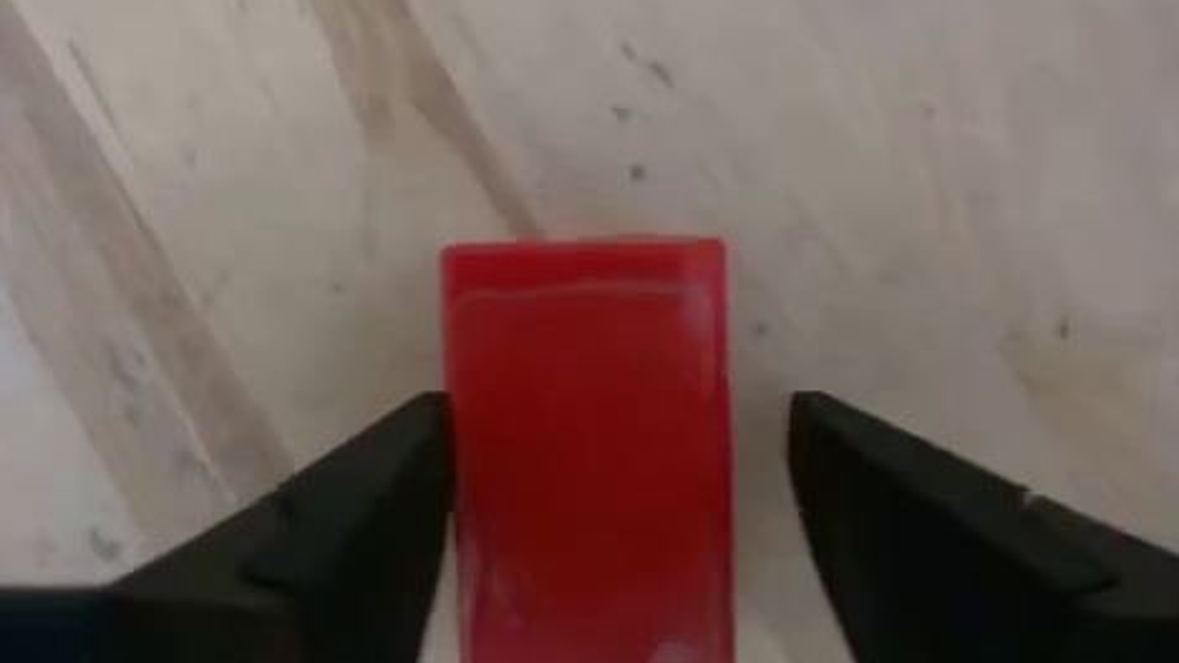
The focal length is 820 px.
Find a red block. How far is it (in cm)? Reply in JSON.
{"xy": [588, 485], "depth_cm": 10.0}
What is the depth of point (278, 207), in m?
0.12
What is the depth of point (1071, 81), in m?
0.11
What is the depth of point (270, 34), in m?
0.11
